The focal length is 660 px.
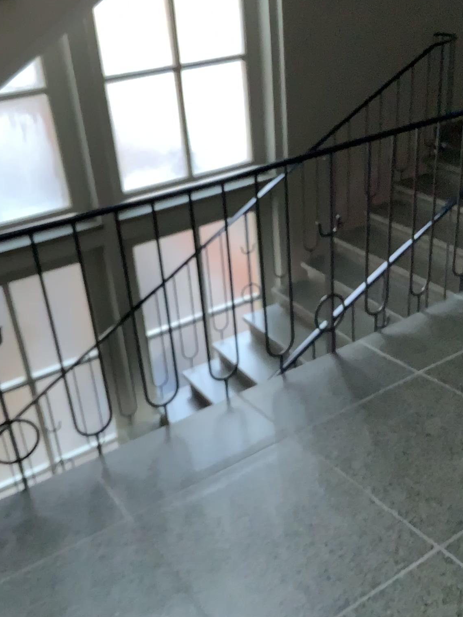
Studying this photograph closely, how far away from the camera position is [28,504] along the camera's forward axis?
2241 millimetres

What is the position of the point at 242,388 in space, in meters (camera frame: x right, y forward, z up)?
(0.05, 2.74, -0.33)

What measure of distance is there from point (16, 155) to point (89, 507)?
10.3 ft

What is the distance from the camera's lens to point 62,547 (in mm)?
2045

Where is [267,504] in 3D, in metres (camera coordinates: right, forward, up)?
(0.12, 2.14, -0.64)

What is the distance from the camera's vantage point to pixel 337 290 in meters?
2.89

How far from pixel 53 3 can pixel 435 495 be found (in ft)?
7.47

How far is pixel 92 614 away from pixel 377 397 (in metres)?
1.36

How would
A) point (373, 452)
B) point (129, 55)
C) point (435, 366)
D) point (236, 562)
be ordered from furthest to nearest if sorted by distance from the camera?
point (129, 55), point (435, 366), point (373, 452), point (236, 562)

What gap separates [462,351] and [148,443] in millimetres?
1422

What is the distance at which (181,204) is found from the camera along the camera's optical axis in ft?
7.59

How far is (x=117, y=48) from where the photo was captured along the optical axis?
4.71 meters

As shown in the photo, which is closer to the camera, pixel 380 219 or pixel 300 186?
pixel 300 186

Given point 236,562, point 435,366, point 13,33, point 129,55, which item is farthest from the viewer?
point 129,55

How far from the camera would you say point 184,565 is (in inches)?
76.2

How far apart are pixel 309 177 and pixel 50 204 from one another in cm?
276

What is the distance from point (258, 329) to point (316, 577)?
1.12m

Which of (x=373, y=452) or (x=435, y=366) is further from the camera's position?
(x=435, y=366)

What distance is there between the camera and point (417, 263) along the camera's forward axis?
3.21m

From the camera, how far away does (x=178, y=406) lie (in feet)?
8.69

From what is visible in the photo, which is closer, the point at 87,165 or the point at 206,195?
the point at 206,195

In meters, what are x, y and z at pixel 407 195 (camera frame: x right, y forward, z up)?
(0.79, 2.96, 0.50)

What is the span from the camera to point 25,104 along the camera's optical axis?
14.8 feet
